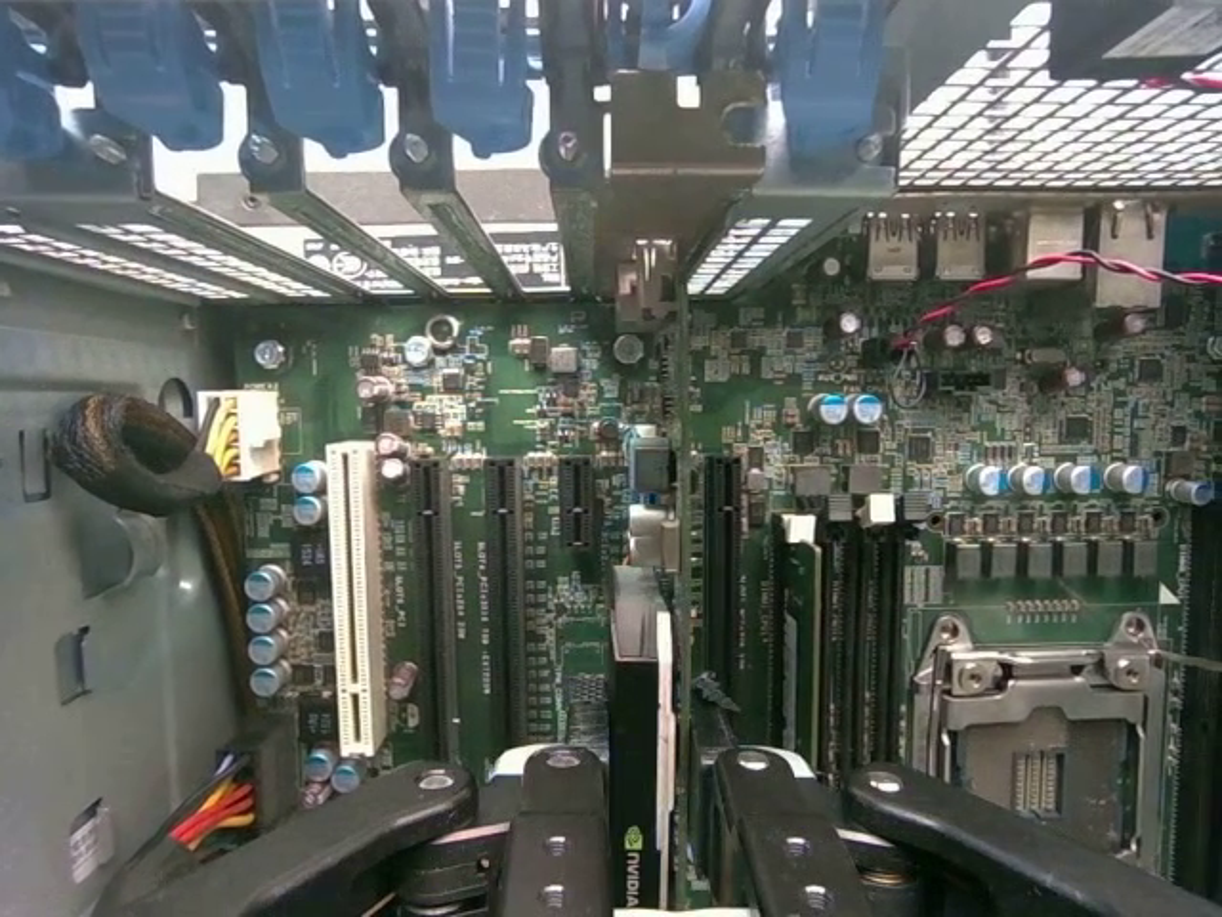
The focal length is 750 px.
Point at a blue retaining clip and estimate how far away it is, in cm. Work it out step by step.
Position in the image: (480, 79)
Edge pixels: (430, 79), (526, 79)
Size in the image = 526 − 430 = 96 px
Actual size ≈ 1.1 cm
Distance from the camera = focal length × actual size / size in the image = 750 × 1.1 / 96 = 8.6 cm
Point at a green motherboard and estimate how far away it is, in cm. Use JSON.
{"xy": [480, 383], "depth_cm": 21.1}
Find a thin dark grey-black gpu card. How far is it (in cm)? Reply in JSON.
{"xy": [640, 726], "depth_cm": 13.7}
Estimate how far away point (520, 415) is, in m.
0.212
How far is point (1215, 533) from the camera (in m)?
0.217
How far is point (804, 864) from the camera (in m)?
0.080
